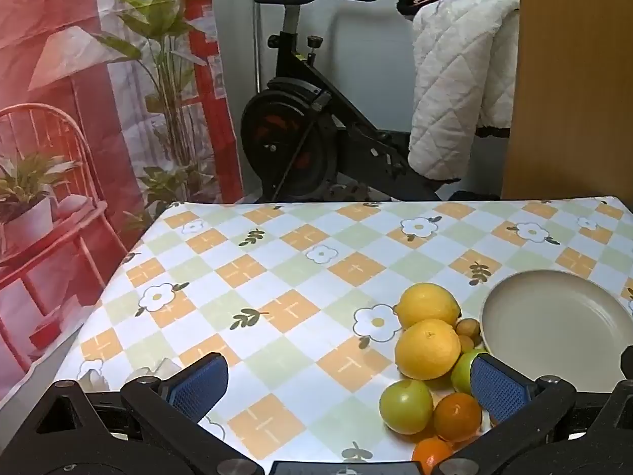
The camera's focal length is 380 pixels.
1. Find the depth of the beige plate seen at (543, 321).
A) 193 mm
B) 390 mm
B
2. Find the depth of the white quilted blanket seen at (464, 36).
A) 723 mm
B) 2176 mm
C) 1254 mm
A
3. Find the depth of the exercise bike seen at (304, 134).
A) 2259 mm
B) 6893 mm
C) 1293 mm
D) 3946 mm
C
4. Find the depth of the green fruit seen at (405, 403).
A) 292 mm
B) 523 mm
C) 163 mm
A
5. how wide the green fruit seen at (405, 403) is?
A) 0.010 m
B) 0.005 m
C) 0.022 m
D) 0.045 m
D
